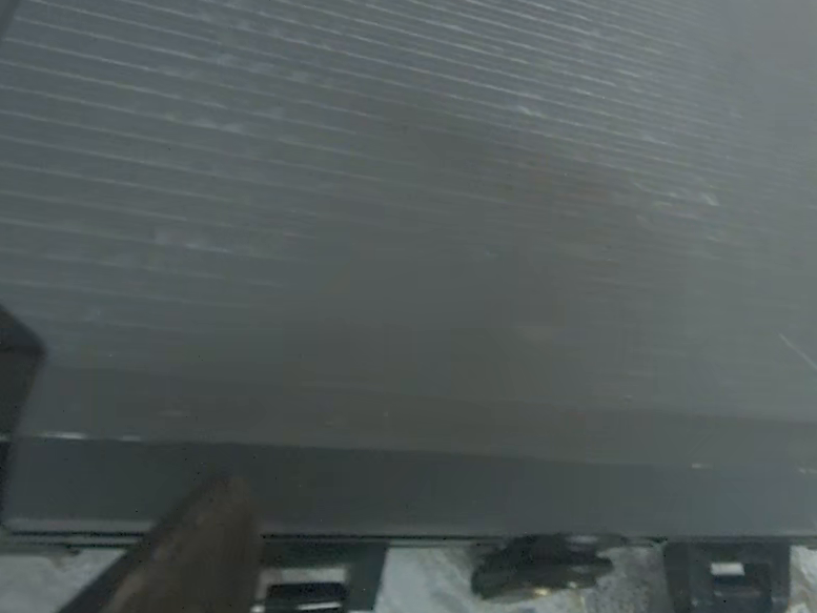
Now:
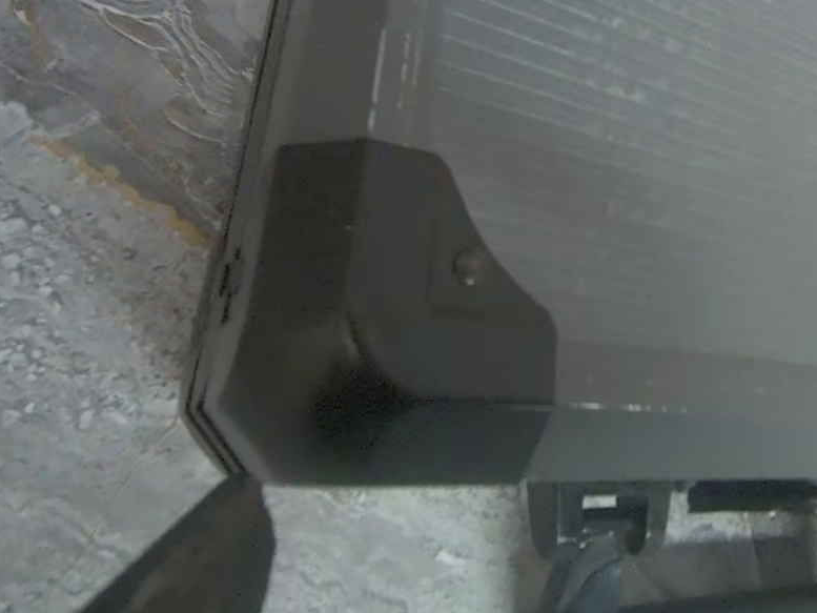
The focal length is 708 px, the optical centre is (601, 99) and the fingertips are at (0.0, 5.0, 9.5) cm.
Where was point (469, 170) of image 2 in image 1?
out of view
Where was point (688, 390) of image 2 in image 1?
[222, 420]
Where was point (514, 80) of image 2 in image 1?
[64, 118]
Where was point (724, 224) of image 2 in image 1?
[330, 248]
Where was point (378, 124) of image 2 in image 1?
out of view
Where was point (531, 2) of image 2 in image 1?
[111, 47]
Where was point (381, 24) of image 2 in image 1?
out of view
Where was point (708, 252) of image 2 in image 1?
[297, 278]
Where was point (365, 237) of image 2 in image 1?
out of view
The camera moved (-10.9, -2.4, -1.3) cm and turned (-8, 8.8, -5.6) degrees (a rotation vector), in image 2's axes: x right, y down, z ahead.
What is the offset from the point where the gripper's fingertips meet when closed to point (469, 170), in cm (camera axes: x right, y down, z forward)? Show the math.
Same point in image 1: out of view, so can't triangulate
Depth by eye ≈ 12.3 cm
Right of the camera = (x − centre x) × depth ÷ focal length = (469 − 601) × 12.3 ÷ 708 = -2.3 cm
Down from the camera = (y − centre y) × depth ÷ focal length = (170 − 99) × 12.3 ÷ 708 = 1.2 cm
From the fingertips = (right, down, depth) − fingertips = (-2.3, 1.2, 12.3) − (0.0, 5.0, 9.5) = (-2.3, -3.8, 2.8) cm
Between the fingers? no
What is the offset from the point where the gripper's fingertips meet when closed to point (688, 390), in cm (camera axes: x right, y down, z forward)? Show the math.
Same point in image 1: (222, 420)
Lens distortion: small
Corrected for the turn = (222, 420) rotated by (8, -8.8, 5.6) degrees = (65, 288)
Parallax in x = 65 − 688 = -623 px
Pixels from centre = 65 − 601 = -536 px
Depth = (focal length × move right − pixels from centre × move ahead) ÷ parallax = (708 × (-10.9) − (-536) × (-1.3)) ÷ (-623) = (-7717.2 − 696.8) ÷ (-623) = -8414 ÷ (-623) = 13.5 cm
Right of the camera ≈ 1.7 cm
Down from the camera ≈ 5.2 cm
From the fingertips = (right, down, depth) − fingertips = (1.7, 5.2, 13.5) − (0.0, 5.0, 9.5) = (1.7, 0.2, 4.0) cm
Between the fingers? no
